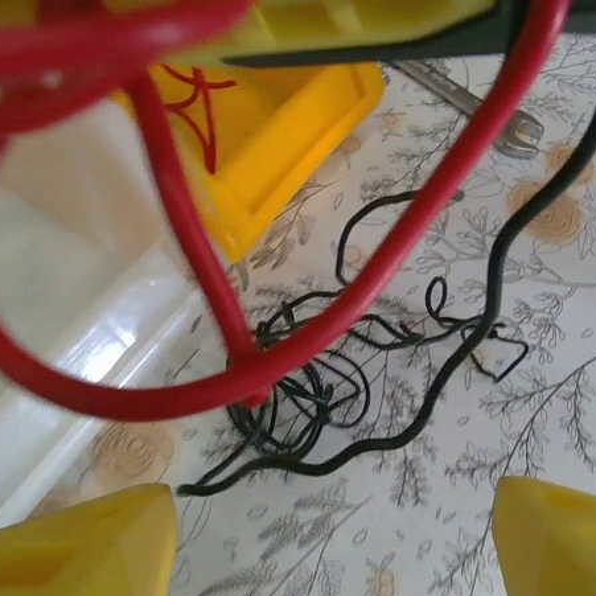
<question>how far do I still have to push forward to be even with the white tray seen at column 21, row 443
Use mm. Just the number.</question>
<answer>41</answer>
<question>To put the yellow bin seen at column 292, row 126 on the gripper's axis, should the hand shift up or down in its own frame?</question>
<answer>up</answer>
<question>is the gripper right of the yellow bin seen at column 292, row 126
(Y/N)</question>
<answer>Y</answer>
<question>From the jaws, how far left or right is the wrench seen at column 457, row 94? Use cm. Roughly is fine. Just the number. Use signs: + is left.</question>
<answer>-7</answer>
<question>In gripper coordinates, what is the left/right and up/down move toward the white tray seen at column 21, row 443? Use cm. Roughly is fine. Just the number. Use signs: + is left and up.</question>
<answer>(8, -2)</answer>
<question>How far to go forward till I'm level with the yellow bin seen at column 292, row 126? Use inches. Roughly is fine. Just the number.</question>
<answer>6</answer>
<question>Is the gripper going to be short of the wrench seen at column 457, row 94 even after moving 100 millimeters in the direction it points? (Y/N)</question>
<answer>Y</answer>
